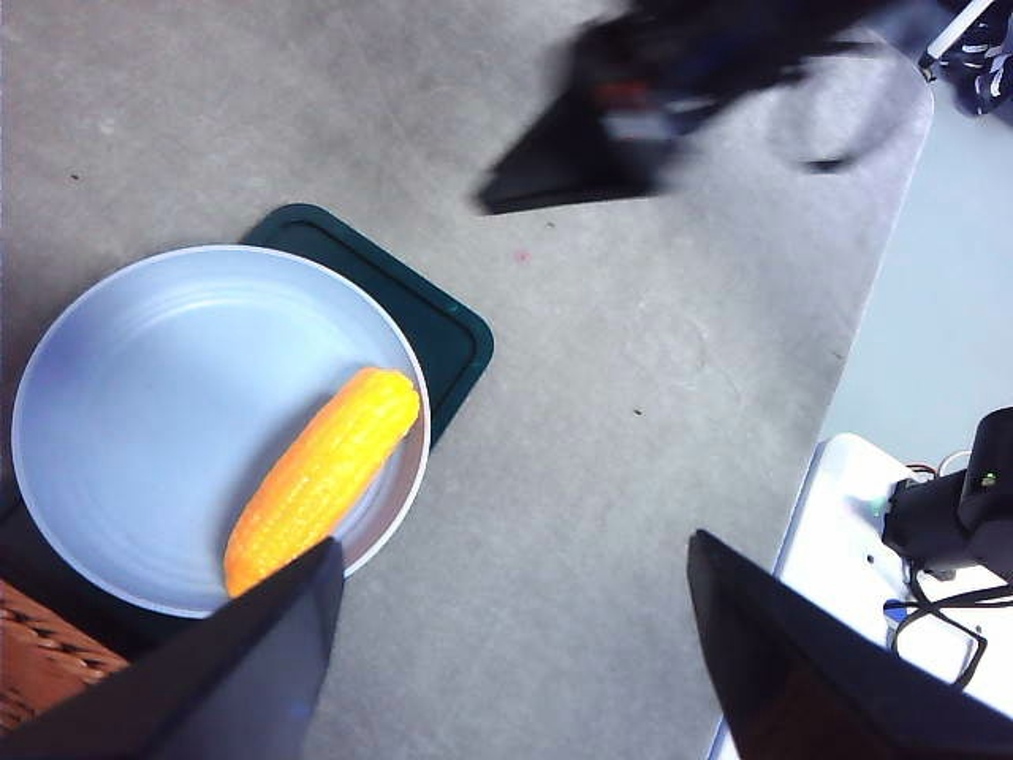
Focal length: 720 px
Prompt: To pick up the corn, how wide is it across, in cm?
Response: 4.4

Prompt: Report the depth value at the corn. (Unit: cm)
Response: 36.5

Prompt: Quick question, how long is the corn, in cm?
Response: 13.8

